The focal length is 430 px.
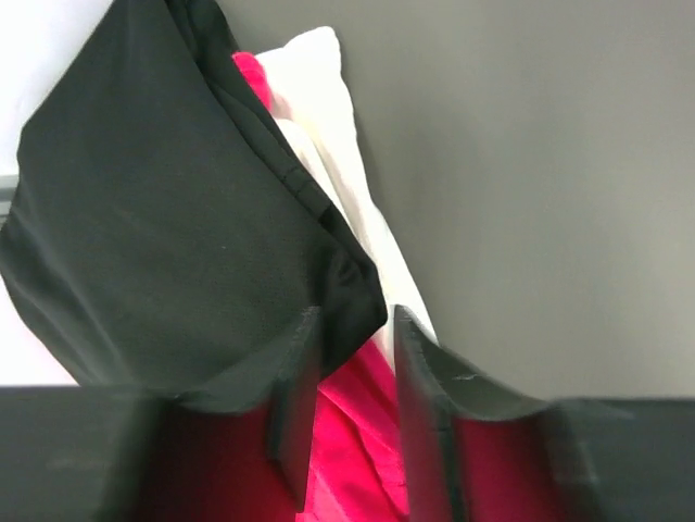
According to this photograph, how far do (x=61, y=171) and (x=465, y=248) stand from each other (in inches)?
7.15

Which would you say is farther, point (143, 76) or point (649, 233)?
point (143, 76)

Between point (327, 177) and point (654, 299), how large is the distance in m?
0.119

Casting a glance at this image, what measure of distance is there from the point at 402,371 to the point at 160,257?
11.6cm

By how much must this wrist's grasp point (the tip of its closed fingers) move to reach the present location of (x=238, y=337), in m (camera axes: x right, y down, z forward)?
(-0.043, 0.009, 0.008)

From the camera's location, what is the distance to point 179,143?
0.168 m

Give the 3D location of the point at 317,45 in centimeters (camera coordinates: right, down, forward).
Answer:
(-1.4, -8.8, 17.2)

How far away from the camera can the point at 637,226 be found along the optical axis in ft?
0.428

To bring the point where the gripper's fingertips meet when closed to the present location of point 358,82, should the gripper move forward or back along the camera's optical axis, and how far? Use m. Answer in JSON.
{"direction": "forward", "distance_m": 0.024}

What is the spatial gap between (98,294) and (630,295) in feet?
0.678

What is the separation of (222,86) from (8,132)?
0.587ft

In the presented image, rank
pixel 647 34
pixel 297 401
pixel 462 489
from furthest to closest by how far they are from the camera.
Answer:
1. pixel 647 34
2. pixel 297 401
3. pixel 462 489

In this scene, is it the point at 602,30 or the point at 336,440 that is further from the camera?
the point at 336,440

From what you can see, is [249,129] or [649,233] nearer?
[649,233]

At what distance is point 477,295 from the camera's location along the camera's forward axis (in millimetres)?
165

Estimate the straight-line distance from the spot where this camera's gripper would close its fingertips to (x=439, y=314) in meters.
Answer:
0.044

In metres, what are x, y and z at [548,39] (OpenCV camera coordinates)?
(0.062, -0.070, 0.133)

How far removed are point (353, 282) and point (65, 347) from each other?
0.174 metres

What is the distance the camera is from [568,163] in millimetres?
138

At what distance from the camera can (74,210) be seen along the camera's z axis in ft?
0.618

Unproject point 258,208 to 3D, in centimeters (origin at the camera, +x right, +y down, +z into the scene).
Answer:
(-3.4, -2.0, 15.5)

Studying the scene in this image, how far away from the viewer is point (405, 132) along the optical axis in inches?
6.56

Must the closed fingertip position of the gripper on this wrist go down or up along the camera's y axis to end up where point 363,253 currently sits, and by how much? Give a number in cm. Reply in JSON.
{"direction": "up", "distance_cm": 2.2}

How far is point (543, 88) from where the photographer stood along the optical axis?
13.7cm

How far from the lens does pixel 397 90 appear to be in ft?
0.540

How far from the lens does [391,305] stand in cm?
17.2

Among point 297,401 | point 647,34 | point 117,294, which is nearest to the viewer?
point 297,401
